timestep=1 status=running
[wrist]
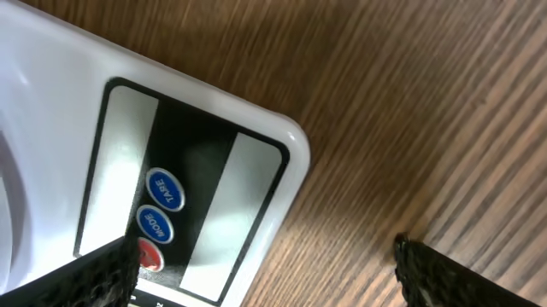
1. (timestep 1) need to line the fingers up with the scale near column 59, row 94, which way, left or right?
Left
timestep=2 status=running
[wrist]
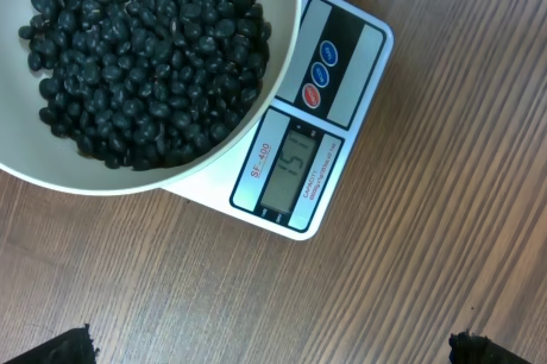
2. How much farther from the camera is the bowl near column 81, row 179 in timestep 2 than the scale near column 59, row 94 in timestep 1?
9.7 centimeters
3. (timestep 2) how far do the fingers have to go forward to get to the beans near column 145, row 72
14.3 centimeters
